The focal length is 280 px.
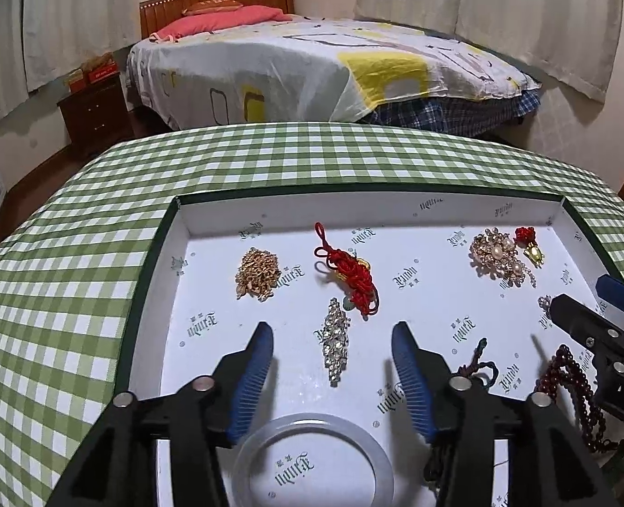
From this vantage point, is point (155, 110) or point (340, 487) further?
point (155, 110)

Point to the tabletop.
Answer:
(80, 261)

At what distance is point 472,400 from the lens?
0.063 metres

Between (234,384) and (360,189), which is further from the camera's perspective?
(360,189)

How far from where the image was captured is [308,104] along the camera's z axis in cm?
40.4

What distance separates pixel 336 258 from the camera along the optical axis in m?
0.160

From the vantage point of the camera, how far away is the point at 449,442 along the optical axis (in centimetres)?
5.7

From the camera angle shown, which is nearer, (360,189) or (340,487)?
(340,487)

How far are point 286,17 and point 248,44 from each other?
1695mm

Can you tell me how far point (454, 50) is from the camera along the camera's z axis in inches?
31.09

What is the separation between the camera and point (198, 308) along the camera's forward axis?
0.156m

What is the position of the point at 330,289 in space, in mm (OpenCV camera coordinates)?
(11, 21, 165)

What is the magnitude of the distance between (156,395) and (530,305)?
23.7 centimetres

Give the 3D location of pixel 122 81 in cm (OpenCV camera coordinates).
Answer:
(-140.2, -124.1, 143.4)

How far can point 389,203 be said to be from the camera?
0.188 m

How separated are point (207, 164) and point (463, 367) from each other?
307 mm

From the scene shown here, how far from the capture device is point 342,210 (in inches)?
7.46

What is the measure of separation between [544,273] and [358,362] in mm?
167
